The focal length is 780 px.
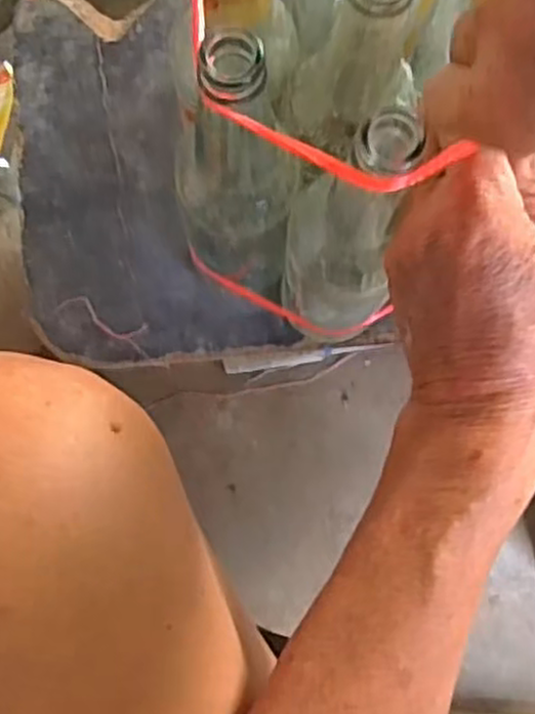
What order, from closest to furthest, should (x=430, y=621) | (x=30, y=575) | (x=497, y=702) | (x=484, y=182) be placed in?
1. (x=30, y=575)
2. (x=430, y=621)
3. (x=484, y=182)
4. (x=497, y=702)

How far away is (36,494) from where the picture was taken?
238mm

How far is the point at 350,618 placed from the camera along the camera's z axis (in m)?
0.284

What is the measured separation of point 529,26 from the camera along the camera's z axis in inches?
8.29

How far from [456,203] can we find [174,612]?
0.619 ft

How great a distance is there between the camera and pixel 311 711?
265mm

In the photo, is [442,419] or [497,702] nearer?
[442,419]

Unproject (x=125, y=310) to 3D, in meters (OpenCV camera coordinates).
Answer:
(-0.104, -0.033, 0.560)

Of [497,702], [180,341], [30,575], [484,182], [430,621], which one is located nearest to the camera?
[30,575]

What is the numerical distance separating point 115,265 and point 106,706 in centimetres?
37.1

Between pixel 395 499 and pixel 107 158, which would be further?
pixel 107 158

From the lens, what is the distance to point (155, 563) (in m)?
0.257

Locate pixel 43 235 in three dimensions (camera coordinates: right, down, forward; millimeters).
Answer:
(-166, -90, 566)

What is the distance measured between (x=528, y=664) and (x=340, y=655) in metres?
0.559

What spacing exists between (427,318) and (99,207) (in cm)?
32.3

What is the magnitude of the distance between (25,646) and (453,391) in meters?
0.189

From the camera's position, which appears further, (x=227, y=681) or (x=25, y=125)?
(x=25, y=125)

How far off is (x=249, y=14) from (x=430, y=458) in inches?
8.76

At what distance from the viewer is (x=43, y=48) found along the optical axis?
23.38 inches

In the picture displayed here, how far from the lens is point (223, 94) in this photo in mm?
307

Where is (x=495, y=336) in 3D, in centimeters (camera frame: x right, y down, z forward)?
(9.0, -0.8, 31.1)

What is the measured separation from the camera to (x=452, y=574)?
0.938ft

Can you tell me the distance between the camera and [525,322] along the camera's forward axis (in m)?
0.311
